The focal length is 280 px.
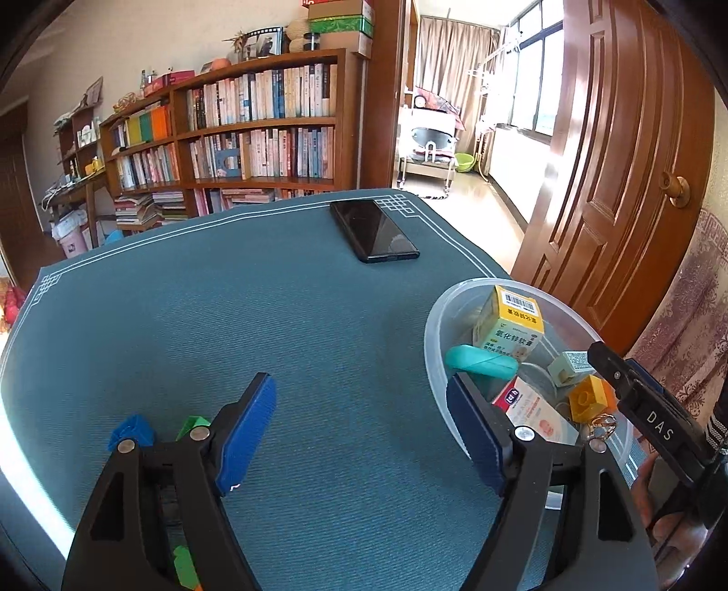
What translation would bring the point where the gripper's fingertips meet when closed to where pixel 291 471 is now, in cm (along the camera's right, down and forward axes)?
(-4.3, 7.3, 2.2)

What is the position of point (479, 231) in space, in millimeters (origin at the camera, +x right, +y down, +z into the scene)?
(1025, -618, 2170)

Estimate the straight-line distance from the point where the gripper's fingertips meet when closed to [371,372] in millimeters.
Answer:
84

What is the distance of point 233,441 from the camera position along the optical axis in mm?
70

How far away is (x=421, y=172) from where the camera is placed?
2.847m

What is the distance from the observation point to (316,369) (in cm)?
21.1

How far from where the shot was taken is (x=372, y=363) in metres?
0.218

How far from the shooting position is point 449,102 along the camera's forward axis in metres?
3.425

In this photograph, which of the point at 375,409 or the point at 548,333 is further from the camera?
the point at 548,333

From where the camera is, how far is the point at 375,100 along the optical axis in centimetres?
87.4

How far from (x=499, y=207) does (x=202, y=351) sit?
10.628 ft

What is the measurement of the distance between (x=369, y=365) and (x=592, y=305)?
2.558ft

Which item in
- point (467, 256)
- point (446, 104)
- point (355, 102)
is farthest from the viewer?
point (446, 104)

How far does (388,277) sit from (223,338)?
17.6 centimetres

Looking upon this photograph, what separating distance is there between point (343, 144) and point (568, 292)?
0.928 meters

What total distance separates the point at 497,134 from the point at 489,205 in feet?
5.176

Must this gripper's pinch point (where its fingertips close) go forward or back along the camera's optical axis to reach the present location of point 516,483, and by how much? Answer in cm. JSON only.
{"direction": "back", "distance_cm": 8.1}

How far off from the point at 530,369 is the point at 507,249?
2108 mm

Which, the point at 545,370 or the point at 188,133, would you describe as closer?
the point at 545,370

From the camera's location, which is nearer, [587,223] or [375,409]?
[375,409]

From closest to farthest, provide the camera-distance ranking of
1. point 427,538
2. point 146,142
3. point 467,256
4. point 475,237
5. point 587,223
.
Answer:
point 427,538
point 467,256
point 587,223
point 146,142
point 475,237

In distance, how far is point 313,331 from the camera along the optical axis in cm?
23.8

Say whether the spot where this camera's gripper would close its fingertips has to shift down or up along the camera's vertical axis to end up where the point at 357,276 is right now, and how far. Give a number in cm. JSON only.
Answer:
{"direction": "up", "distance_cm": 6.3}

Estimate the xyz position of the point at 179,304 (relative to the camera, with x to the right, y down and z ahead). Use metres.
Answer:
(-0.188, 0.001, 0.250)

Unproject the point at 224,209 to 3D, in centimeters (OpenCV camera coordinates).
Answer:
(-64.0, -44.7, 116.2)

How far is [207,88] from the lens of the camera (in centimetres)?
79.1

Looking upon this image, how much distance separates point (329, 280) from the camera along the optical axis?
0.945ft
